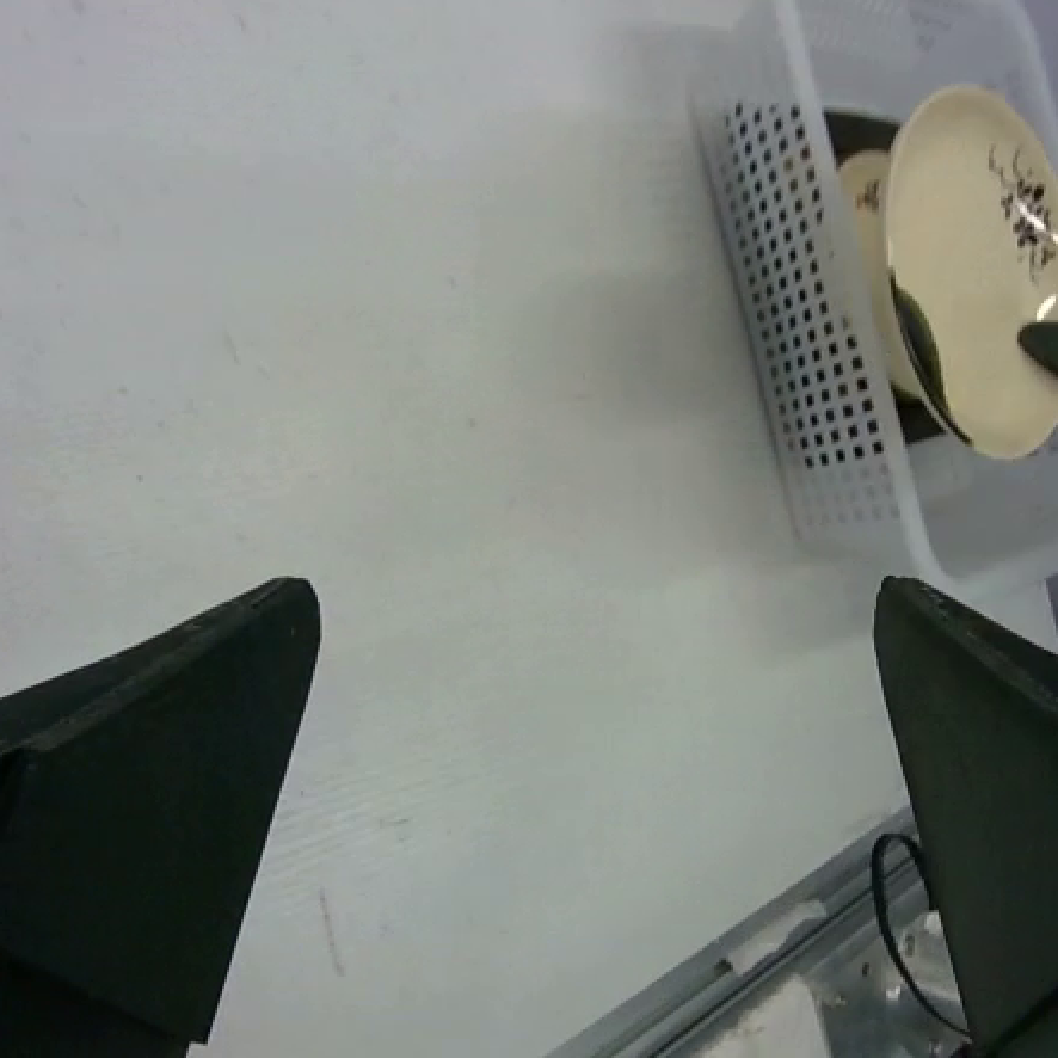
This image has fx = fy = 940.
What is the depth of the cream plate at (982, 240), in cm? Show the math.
Real size ≈ 16.7 cm
Opposite edges: (959, 86), (1012, 457)
Apparent size = √((1012 - 959)² + (457 - 86)²) = 375 px
Depth = focal length × real size / apparent size = 940 × 16.7 / 375 = 41.9 cm
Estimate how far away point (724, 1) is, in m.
0.56
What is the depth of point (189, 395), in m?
0.33
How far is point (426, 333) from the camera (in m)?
0.40
